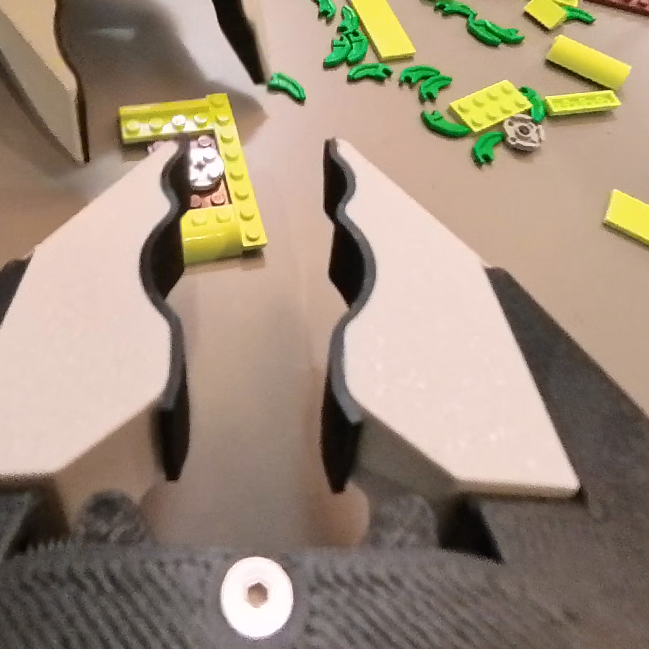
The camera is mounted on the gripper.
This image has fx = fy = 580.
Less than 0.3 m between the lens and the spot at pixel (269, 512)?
Yep
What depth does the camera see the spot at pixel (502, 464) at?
0.072 m
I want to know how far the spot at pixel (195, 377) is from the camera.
0.172 m
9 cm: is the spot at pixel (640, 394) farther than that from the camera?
Yep
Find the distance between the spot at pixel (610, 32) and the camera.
0.266 m
